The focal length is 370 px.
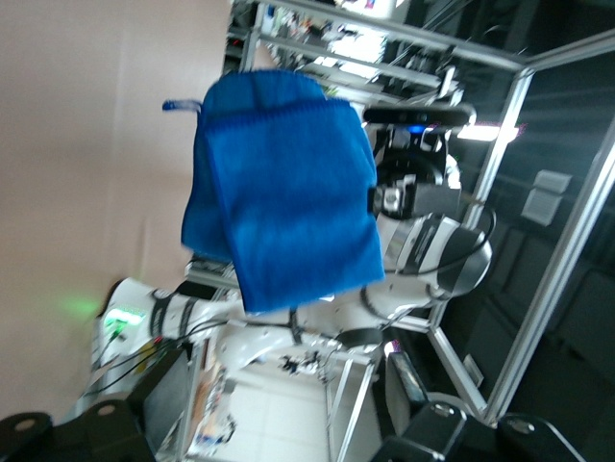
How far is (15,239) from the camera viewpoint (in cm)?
56.5

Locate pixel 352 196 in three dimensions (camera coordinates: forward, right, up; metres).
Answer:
(0.263, 0.029, 0.027)

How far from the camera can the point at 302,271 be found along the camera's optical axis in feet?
0.83

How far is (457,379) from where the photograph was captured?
1.35 meters

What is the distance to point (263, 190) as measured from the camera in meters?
0.25

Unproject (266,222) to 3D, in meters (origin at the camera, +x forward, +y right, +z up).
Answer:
(0.250, -0.029, 0.008)

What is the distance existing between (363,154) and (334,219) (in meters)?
0.05

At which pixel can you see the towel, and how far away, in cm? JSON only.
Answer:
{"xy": [283, 192], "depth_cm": 25.4}

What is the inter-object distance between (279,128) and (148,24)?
2.493ft

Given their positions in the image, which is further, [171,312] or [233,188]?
[171,312]

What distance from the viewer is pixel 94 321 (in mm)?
879

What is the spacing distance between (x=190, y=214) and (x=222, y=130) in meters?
0.07

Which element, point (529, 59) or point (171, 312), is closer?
point (171, 312)

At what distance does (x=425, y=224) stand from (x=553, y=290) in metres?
0.71

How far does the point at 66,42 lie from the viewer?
579 mm

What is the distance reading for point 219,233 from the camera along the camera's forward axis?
25.8cm

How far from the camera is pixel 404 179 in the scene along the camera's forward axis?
387mm

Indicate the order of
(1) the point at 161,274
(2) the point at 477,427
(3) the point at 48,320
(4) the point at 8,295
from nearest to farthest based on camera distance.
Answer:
(2) the point at 477,427, (4) the point at 8,295, (3) the point at 48,320, (1) the point at 161,274
